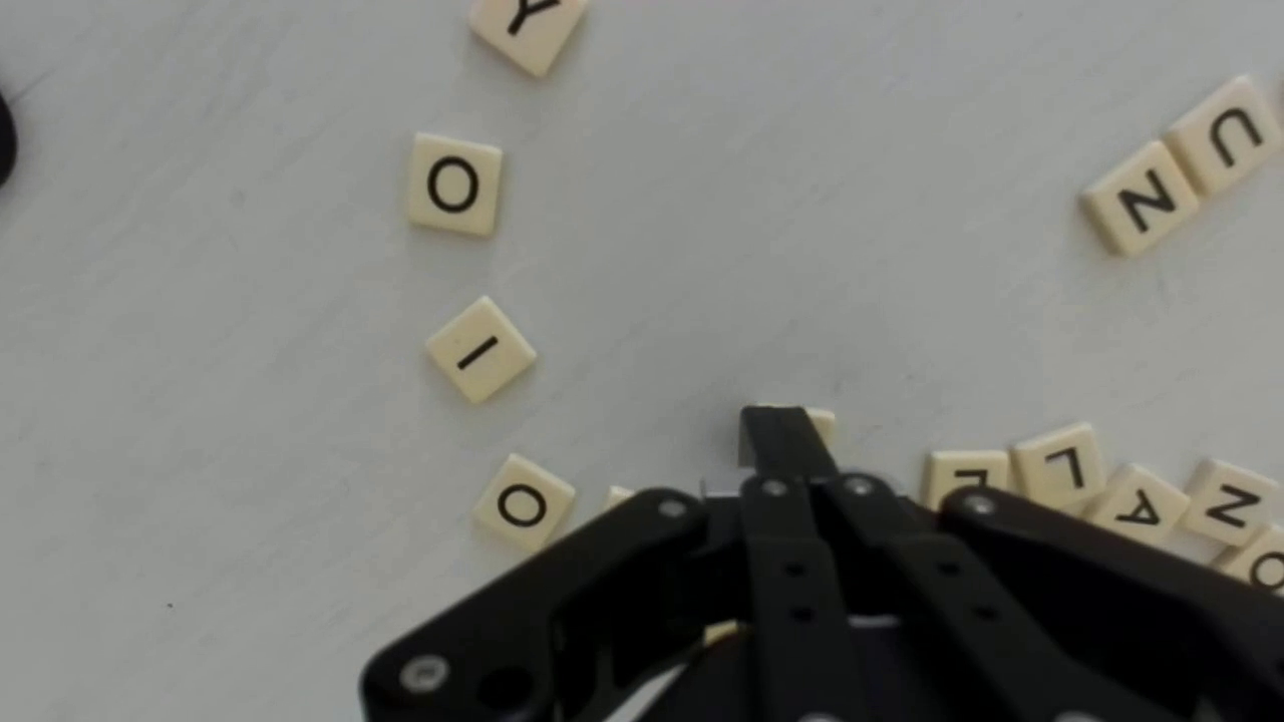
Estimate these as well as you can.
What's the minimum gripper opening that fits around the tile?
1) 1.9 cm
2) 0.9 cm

1)

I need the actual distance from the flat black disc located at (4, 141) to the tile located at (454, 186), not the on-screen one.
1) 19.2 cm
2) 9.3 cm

2)

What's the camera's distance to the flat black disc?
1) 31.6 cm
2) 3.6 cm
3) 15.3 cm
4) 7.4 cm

3)

